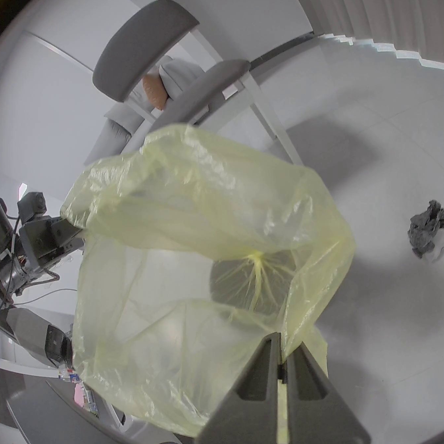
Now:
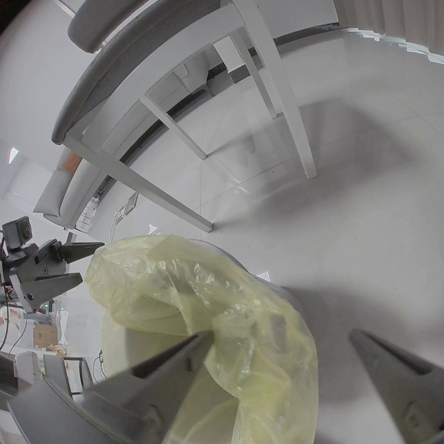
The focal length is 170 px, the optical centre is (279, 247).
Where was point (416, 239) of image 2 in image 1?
[383, 213]
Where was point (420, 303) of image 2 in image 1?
[391, 254]
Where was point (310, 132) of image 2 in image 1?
[303, 148]
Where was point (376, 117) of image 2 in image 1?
[350, 128]
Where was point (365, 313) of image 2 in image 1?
[354, 265]
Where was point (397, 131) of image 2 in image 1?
[366, 137]
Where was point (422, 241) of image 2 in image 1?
[387, 214]
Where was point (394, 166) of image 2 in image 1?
[364, 165]
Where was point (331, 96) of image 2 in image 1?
[315, 114]
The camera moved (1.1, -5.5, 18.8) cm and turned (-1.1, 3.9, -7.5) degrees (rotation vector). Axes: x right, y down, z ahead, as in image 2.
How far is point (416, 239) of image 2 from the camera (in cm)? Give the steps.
Match in image 1: (383, 213)
Lens distortion: too large to triangulate
Depth ≈ 29.0 cm
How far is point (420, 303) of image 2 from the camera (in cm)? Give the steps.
Match in image 1: (391, 254)
Lens distortion: too large to triangulate
Depth ≈ 25.5 cm
